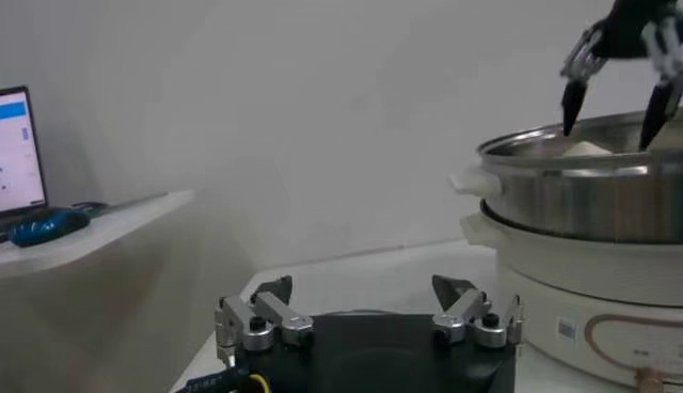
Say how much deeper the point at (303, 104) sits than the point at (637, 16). Approximately 36.4 centimetres
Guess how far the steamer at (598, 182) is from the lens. Approximately 27.7 centimetres
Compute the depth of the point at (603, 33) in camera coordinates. Approximately 36.8 centimetres
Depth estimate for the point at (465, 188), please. Approximately 38.3 centimetres
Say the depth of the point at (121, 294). Approximately 82.1 centimetres
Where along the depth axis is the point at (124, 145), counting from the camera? Approximately 74.4 centimetres
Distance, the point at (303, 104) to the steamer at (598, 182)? Approximately 54.2 centimetres
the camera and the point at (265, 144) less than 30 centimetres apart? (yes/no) No
